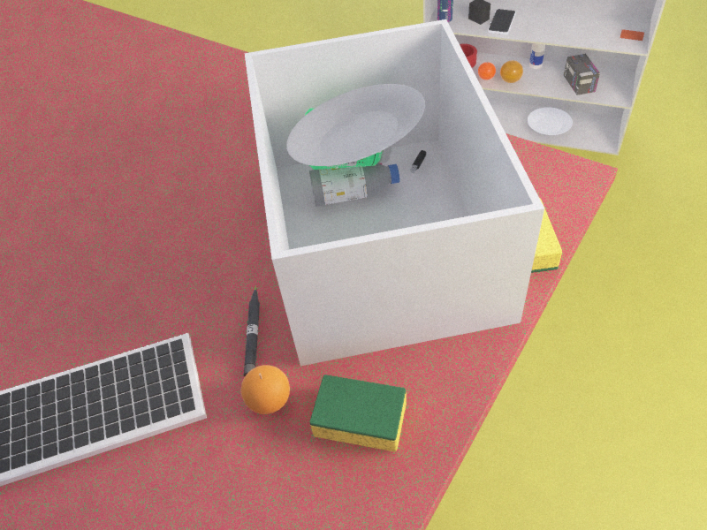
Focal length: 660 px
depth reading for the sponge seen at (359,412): 77.8 cm
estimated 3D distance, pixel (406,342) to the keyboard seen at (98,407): 40.2 cm
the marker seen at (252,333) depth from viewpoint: 88.9 cm
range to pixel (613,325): 195.3 cm
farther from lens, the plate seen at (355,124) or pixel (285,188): pixel (285,188)
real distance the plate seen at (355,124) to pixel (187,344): 37.8 cm
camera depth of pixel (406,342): 87.0 cm
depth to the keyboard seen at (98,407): 83.2 cm
